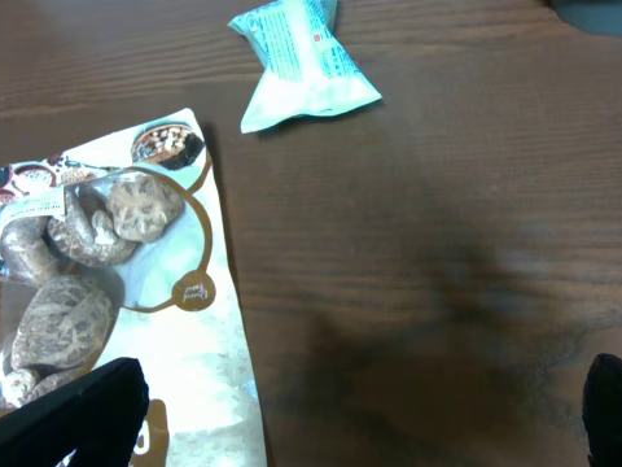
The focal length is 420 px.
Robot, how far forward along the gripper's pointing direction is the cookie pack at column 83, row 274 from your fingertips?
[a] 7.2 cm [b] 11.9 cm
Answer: b
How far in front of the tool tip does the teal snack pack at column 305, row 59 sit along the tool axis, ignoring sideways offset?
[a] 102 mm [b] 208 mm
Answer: b
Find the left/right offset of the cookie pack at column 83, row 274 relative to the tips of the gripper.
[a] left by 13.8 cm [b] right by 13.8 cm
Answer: a
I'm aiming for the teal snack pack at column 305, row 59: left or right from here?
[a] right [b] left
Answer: b
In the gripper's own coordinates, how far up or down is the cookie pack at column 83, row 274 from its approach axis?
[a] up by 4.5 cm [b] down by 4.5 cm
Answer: b
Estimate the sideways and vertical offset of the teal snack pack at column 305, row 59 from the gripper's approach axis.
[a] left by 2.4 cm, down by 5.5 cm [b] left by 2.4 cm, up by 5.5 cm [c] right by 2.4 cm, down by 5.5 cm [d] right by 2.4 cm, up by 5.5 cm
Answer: b
